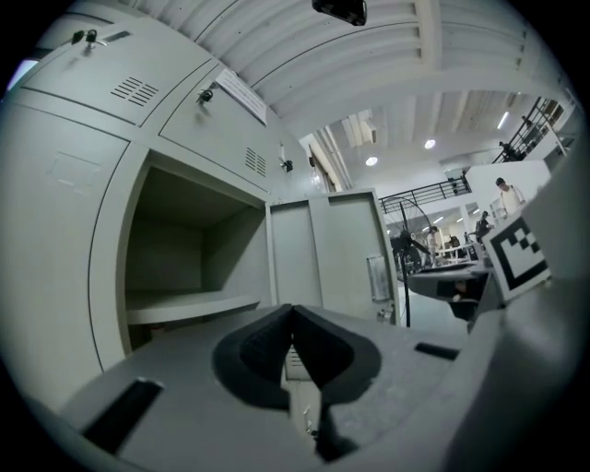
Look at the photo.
[request] Based on this photo, what's the distance between the surface at (381, 184) and the surface at (372, 157) (millimetres)? Just the number.
[reply] 1422
[request] Based on this photo, what's the distance between the surface at (246, 213) and the surface at (358, 134) (millimetres)? Just the number.
[reply] 5627
[request] Based on this photo, what's the distance between the surface at (293, 266) and the surface at (267, 145) (millimetres)? Just the number.
[reply] 364
[request] Between the surface at (246, 213) and the surface at (372, 157), how much farther out is the latter (millimetres)? Just the number.
[reply] 4483
